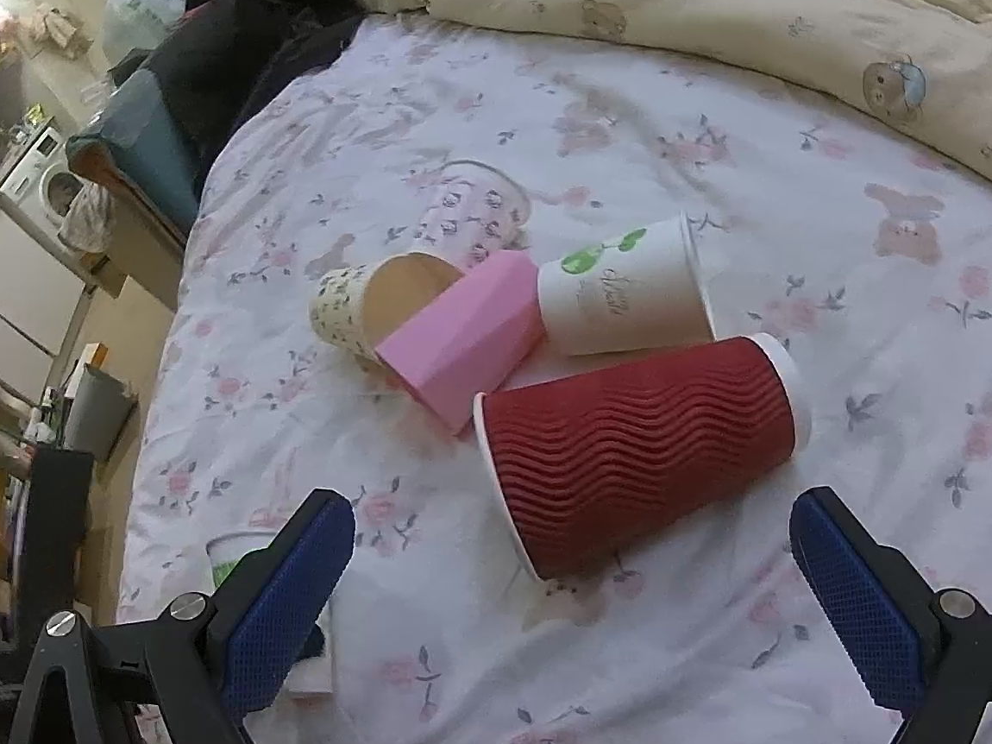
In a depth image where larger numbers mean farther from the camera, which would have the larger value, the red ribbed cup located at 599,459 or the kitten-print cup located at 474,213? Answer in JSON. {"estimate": "the kitten-print cup"}
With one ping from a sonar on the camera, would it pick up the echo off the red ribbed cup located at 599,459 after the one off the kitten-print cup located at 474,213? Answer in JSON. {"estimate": "no"}
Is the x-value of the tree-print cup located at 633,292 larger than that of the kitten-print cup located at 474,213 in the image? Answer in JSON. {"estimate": "yes"}
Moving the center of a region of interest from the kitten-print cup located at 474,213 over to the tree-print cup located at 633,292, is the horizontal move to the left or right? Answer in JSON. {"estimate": "right"}
